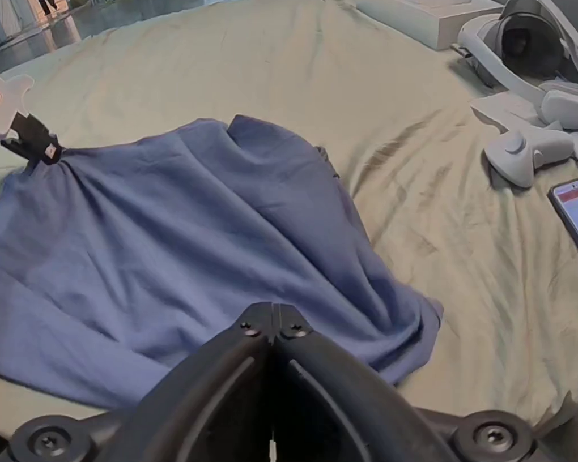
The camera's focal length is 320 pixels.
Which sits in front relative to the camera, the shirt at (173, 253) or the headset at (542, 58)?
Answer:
Pretty sure it's the shirt.
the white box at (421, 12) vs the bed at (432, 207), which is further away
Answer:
The white box is deeper.
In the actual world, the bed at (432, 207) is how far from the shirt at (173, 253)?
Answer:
Approximately 9.3 in.
